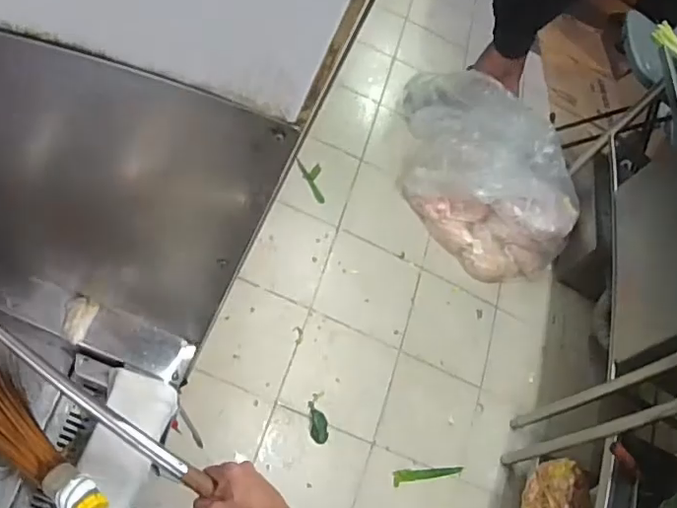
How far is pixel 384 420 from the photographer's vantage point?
1717mm

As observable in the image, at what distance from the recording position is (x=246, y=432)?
5.188 feet

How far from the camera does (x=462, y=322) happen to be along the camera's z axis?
195.0cm

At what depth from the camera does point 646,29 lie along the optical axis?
201.4cm

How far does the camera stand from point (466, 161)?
1903 mm

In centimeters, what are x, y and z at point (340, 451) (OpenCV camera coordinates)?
(1.5, 54.7, 163.8)

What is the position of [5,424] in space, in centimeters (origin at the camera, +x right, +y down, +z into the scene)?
(-41.5, 20.8, 65.5)

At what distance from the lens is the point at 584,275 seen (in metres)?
2.11

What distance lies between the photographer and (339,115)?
2235 millimetres

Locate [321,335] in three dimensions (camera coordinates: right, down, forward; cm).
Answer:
(-4.8, 23.8, 176.4)

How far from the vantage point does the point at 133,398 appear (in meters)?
0.74

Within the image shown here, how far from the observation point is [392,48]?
2.55 meters
